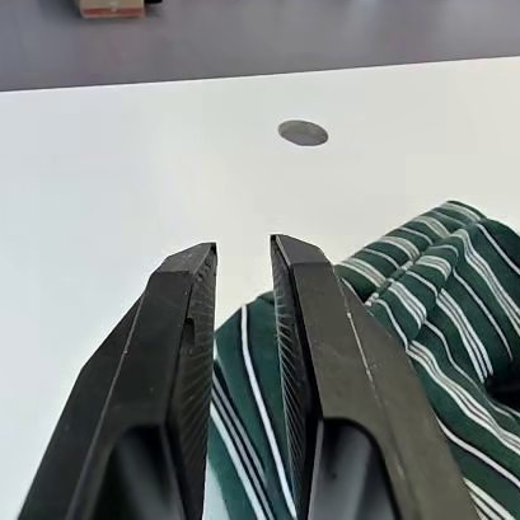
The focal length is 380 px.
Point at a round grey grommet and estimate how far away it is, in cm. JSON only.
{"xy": [301, 132], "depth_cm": 41.0}
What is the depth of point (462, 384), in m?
0.189
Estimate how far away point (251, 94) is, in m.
0.452
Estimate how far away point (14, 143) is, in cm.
34.4
